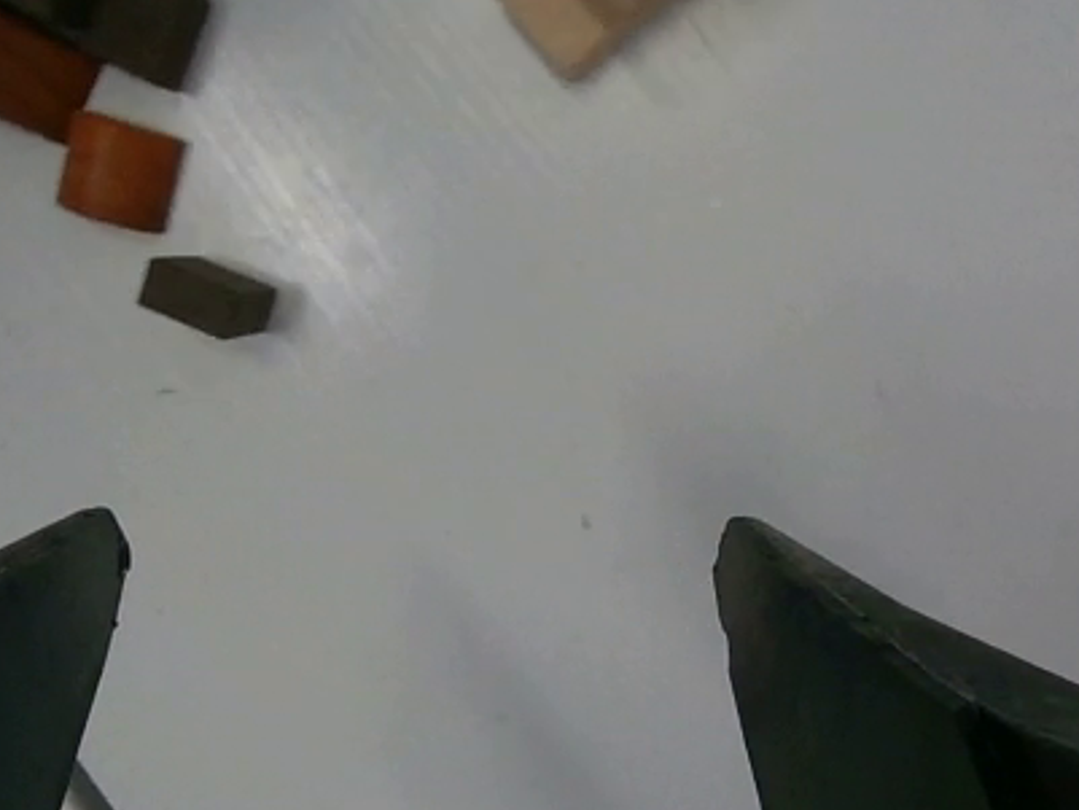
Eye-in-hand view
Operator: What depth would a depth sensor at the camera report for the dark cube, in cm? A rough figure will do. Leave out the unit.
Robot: 30
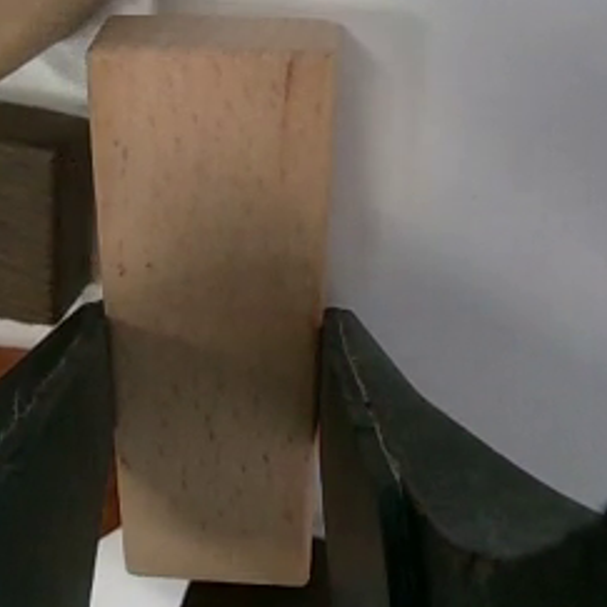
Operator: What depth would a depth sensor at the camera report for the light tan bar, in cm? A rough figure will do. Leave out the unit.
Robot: 13
